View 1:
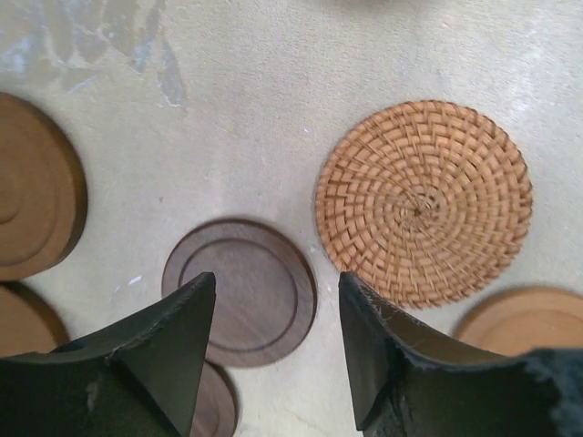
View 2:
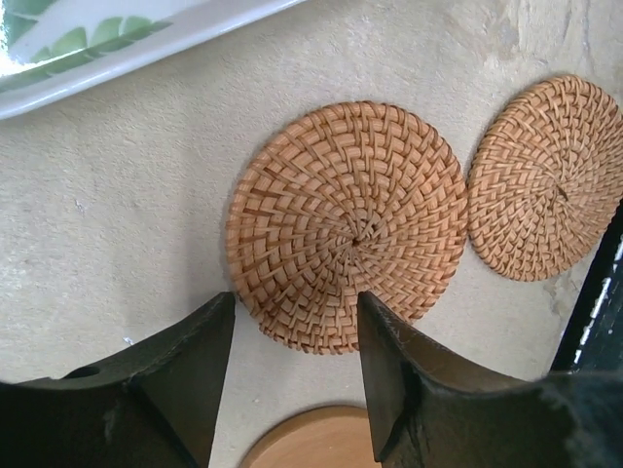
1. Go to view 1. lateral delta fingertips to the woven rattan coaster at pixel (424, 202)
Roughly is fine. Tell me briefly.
Just about 7 cm right.
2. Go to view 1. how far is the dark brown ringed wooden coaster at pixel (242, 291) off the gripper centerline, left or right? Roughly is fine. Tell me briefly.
Roughly 2 cm left for the dark brown ringed wooden coaster at pixel (242, 291).
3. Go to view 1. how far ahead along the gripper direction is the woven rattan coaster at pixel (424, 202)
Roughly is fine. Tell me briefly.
5 cm.
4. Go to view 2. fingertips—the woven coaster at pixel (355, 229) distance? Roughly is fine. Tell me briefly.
The gap is 4 cm.
